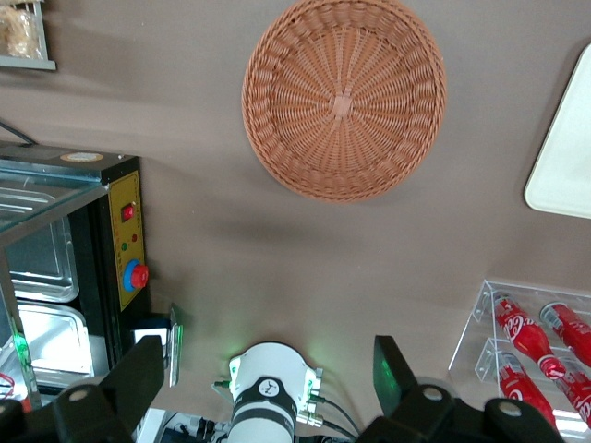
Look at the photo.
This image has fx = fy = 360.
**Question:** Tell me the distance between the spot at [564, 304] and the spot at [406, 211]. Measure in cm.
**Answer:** 36 cm

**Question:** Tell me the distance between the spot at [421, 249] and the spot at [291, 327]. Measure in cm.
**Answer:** 30 cm

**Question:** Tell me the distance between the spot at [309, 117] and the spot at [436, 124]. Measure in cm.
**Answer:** 19 cm

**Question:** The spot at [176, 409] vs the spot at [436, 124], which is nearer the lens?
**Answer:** the spot at [436, 124]

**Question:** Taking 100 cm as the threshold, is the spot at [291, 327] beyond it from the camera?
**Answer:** no

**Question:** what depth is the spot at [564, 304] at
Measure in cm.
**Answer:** 67 cm

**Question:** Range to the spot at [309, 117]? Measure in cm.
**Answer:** 57 cm

